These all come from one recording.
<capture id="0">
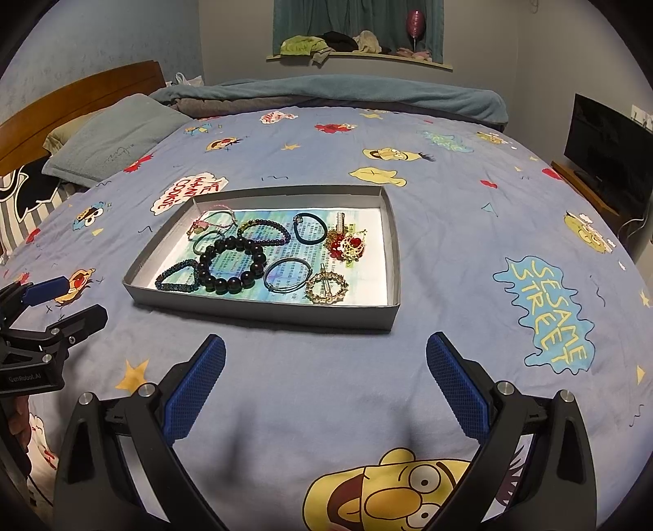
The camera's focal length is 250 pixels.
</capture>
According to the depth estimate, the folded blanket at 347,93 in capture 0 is 36.3 inches from the camera.
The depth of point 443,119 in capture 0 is 32.5 inches.
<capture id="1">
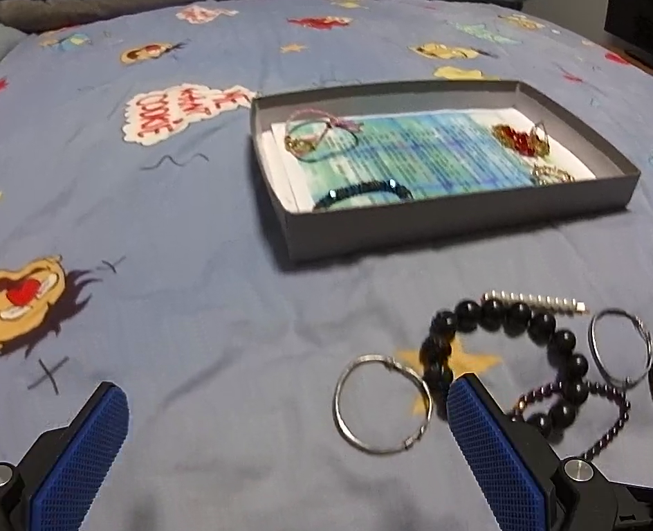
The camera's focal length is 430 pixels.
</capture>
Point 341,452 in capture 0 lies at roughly 5.2 inches from the camera.
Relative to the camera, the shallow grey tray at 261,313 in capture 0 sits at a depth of 7.9 inches.
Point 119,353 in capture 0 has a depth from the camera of 7.4 inches.
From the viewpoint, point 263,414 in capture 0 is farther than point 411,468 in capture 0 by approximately 1.3 inches.
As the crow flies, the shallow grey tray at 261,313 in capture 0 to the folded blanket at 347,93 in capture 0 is 43.1 inches.
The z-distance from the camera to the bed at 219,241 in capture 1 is 10.3 inches.
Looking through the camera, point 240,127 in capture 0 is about 30.0 inches away.
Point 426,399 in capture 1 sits 7.3 inches from the camera.
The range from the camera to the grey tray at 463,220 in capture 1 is 10.1 inches.
